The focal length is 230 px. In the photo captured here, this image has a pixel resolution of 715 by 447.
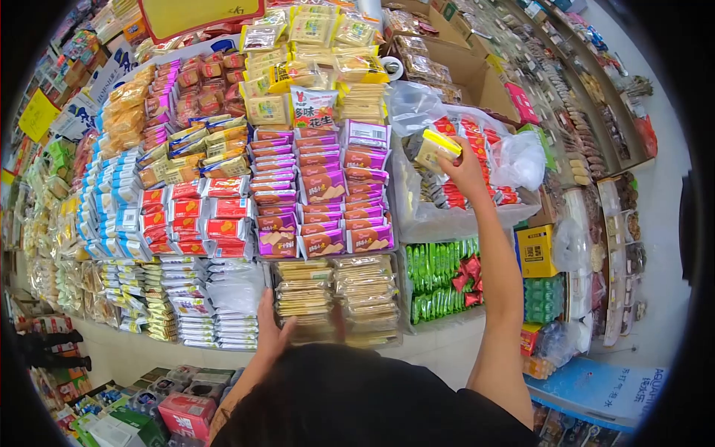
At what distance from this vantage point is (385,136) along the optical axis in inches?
16.52

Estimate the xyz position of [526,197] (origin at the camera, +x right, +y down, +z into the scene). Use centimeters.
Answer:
(54.6, -9.6, 54.1)

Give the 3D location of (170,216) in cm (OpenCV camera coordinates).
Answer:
(-35.3, -2.6, 35.3)

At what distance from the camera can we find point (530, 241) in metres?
1.169

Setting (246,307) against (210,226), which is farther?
(246,307)

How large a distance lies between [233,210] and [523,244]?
1.678 m

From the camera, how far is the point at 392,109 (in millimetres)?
487

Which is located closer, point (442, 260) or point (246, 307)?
point (246, 307)

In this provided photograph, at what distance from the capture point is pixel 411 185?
1.497ft

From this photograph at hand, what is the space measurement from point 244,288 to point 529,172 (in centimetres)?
78.0

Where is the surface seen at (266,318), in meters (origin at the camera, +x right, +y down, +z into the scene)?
(-0.167, 0.184, 0.423)

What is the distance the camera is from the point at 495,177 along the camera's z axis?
20.42 inches

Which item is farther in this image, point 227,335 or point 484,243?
point 227,335

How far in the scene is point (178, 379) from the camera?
2.982ft

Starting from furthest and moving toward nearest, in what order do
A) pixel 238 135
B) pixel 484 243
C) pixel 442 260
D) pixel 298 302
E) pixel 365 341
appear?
pixel 442 260 > pixel 365 341 > pixel 298 302 > pixel 238 135 > pixel 484 243

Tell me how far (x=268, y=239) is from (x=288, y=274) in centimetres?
9.8

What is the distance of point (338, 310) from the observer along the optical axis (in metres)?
0.535

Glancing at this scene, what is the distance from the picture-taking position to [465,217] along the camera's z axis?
18.45 inches

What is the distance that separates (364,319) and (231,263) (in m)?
0.332

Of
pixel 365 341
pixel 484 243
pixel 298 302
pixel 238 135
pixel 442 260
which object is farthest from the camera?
pixel 442 260

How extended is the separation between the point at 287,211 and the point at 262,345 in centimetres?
28.3

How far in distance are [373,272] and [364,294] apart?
2.10 inches

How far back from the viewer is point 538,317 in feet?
3.532
